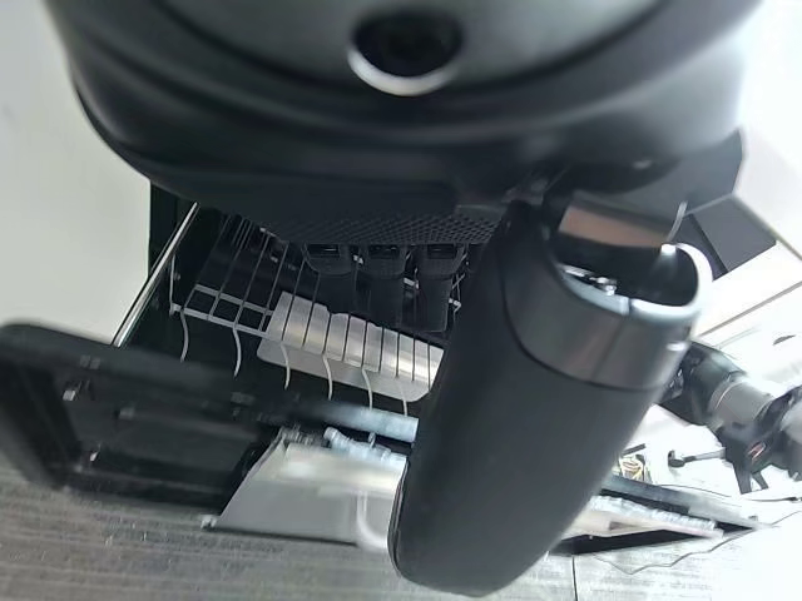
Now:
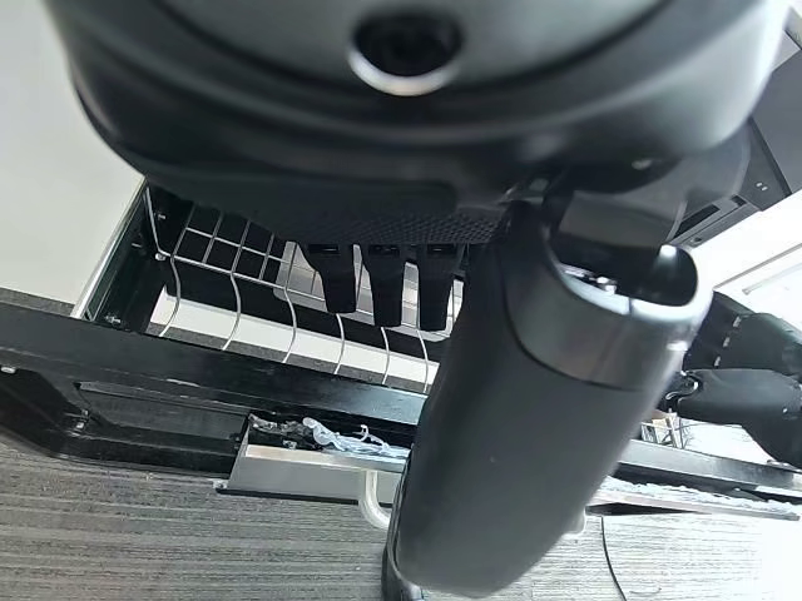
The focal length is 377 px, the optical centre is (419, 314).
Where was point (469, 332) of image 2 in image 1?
on the gripper
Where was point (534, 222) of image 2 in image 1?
on the gripper
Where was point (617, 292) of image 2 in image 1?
on the gripper
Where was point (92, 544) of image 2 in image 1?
out of view
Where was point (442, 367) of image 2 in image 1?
on the gripper
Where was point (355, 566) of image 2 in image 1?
out of view
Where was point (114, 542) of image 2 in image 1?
out of view
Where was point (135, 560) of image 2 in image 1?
out of view
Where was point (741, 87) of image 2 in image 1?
on the gripper
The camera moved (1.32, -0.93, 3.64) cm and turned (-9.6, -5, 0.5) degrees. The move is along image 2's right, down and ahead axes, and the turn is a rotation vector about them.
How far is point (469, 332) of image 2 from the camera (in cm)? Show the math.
In image 1: it moves with the camera, so can't triangulate
Depth by eye ≈ 6.6 cm
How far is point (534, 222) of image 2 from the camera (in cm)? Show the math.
In image 1: it moves with the camera, so can't triangulate
Depth by eye ≈ 5.9 cm
